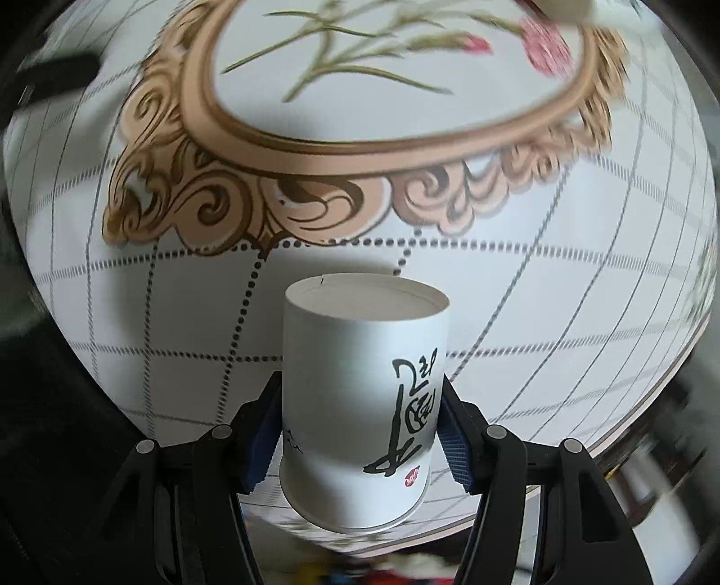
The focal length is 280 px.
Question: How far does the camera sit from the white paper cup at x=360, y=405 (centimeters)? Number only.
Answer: 7.4

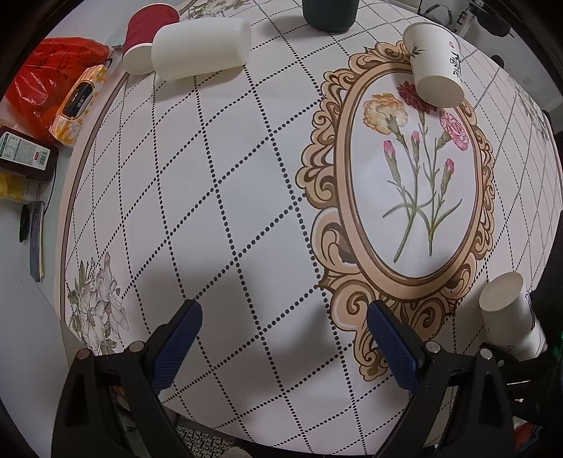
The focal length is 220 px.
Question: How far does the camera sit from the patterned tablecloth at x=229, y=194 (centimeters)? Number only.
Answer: 16.7

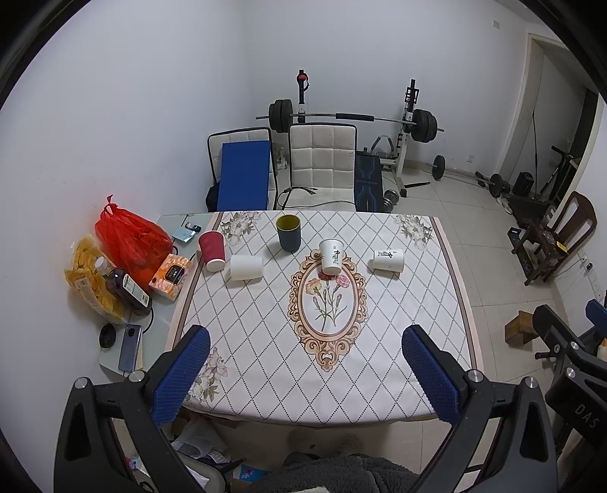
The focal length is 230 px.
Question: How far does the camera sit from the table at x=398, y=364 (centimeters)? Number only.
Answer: 49.0

